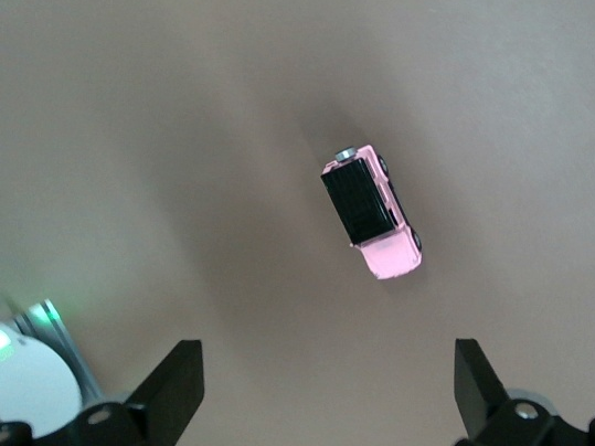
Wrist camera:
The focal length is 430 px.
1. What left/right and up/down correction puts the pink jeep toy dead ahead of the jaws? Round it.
The move is 0.01 m to the right and 0.05 m up.
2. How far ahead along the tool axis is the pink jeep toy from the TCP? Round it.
Approximately 0.21 m.
